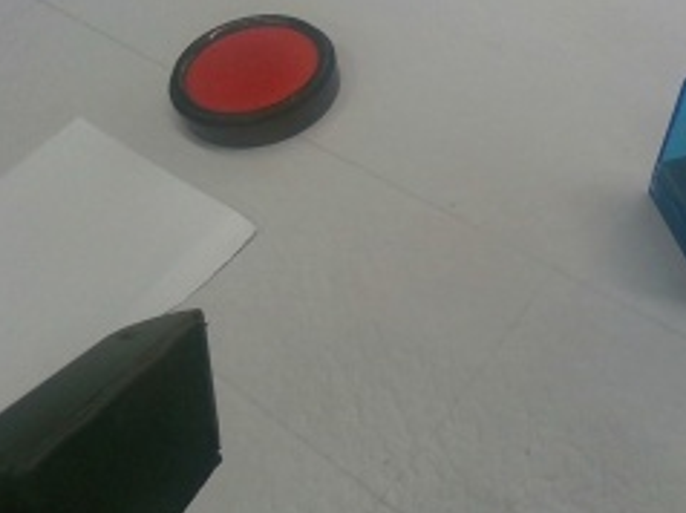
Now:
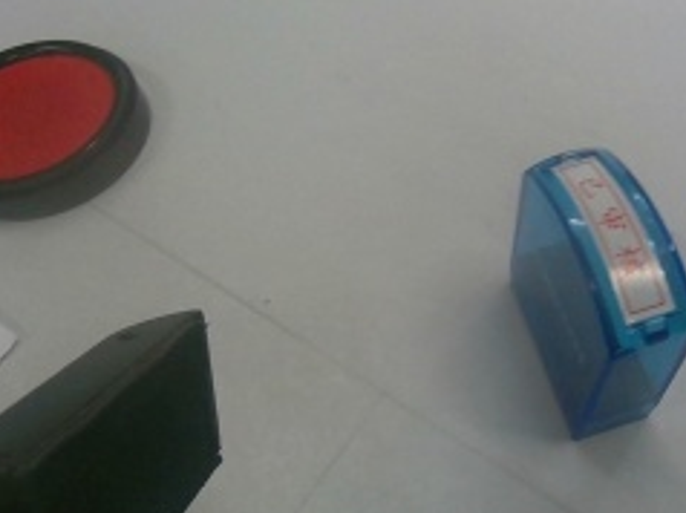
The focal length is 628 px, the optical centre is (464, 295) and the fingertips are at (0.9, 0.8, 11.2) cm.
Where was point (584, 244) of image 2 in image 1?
out of view
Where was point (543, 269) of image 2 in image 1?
[682, 172]
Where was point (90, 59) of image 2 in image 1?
[297, 29]
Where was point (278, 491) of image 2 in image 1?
[477, 336]
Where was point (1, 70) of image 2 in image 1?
[230, 34]
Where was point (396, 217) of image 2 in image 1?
[550, 145]
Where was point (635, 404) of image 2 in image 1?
out of view
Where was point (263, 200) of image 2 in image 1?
[440, 134]
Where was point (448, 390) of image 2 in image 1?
[605, 267]
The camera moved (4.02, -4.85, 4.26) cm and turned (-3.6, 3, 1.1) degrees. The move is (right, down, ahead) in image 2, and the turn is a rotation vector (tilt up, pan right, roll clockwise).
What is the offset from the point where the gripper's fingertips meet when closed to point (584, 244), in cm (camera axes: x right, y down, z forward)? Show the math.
In image 1: out of view, so can't triangulate
Depth by eye ≈ 11.9 cm
Right of the camera = (x - centre x) × depth / focal length = (584 - 464) × 11.9 / 628 = 2.3 cm
Down from the camera = (y - centre y) × depth / focal length = (244 - 295) × 11.9 / 628 = -1.0 cm
From the fingertips = (right, down, depth) - fingertips = (2.3, -1.0, 11.9) - (0.9, 0.8, 11.2) = (1.4, -1.8, 0.7) cm
Between the fingers? maybe
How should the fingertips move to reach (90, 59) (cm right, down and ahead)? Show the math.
In image 1: (297, 29)
Lens distortion: small
Corrected for the turn = (297, 29) rotated by (3.6, -3, -1.1) degrees = (250, -20)
Parallax in x = 250 - 90 = 160 px
Pixels from centre = 250 - 464 = -214 px
Depth = (focal length × move right - pixels from centre × move ahead) / parallax = (628 × 4.02 - (-214) × 4.26) / 160 = (2524.56 - (-911.64)) / 160 = 3436.2 / 160 = 21.5 cm
Right of the camera ≈ -13.0 cm
Down from the camera ≈ -8.1 cm
From the fingertips = (right, down, depth) - fingertips = (-13.0, -8.1, 21.5) - (0.9, 0.8, 11.2) = (-13.9, -8.9, 10.3) cm
Between the fingers? no
